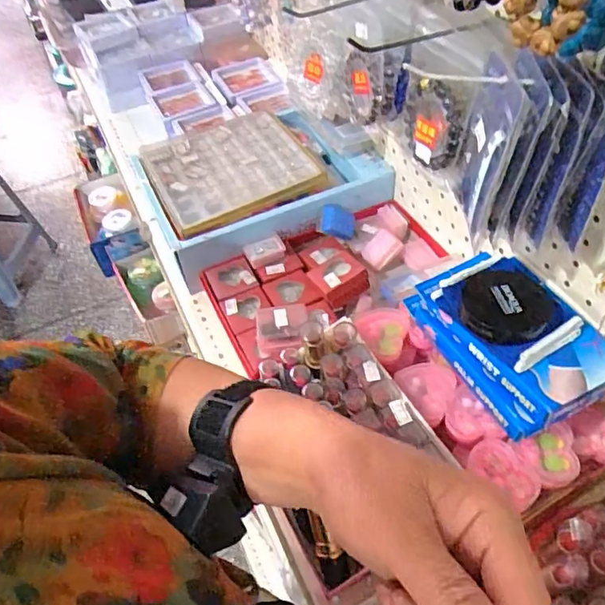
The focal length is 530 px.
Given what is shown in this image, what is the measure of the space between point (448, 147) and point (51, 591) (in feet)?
1.28

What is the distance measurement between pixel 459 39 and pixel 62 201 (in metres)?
1.94

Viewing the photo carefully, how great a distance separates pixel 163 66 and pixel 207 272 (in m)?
0.46

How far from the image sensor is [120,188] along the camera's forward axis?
3.632 ft

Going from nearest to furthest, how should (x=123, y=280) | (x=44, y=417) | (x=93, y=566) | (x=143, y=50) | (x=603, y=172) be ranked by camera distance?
(x=93, y=566), (x=44, y=417), (x=603, y=172), (x=143, y=50), (x=123, y=280)

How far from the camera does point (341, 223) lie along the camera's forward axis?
63.6cm

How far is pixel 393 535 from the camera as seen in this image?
0.20 m

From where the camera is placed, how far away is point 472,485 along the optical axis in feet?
0.70

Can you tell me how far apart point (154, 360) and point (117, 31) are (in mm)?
785

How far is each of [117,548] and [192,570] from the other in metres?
0.04

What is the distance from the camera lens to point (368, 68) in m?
0.49

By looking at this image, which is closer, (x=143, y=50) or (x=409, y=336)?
(x=409, y=336)

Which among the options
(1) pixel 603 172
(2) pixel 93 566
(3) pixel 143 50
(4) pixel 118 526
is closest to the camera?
(2) pixel 93 566

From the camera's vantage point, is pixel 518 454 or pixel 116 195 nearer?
pixel 518 454

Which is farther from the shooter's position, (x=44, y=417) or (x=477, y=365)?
(x=477, y=365)

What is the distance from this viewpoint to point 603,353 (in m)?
0.42

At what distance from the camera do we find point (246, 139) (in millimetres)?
682

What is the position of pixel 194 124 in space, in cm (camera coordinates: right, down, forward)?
(-15.6, -25.7, 76.7)

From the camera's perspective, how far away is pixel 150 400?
338mm

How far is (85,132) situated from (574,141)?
1.17m

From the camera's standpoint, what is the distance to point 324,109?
58.0cm

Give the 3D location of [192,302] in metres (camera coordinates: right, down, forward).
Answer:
(-0.131, 0.000, 0.632)

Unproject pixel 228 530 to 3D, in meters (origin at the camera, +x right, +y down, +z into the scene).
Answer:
(-0.040, 0.124, 0.288)
